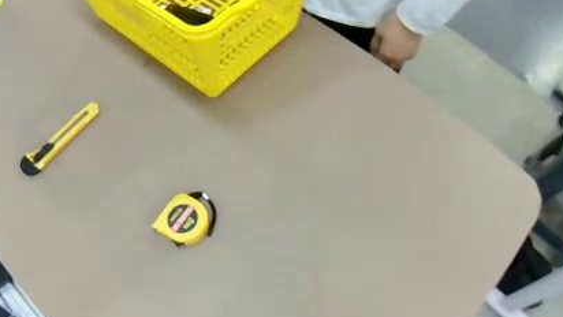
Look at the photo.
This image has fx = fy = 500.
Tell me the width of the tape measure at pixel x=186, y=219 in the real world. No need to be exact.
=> 3 inches
